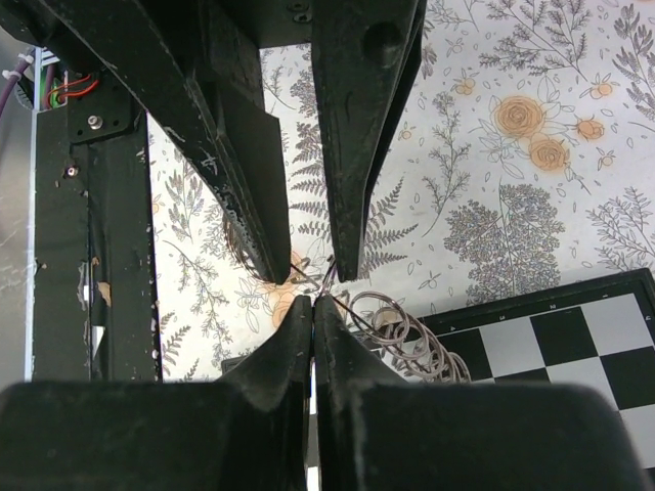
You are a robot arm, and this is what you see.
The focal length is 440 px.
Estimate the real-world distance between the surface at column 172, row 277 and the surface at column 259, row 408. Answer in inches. 14.6 in
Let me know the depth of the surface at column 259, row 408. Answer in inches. 1.6 in
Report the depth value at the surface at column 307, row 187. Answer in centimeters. 38.9 cm
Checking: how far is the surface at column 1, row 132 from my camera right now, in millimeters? 463 mm
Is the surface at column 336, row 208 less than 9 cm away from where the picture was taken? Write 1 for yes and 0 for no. 0
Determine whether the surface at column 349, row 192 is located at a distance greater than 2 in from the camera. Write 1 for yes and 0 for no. 1
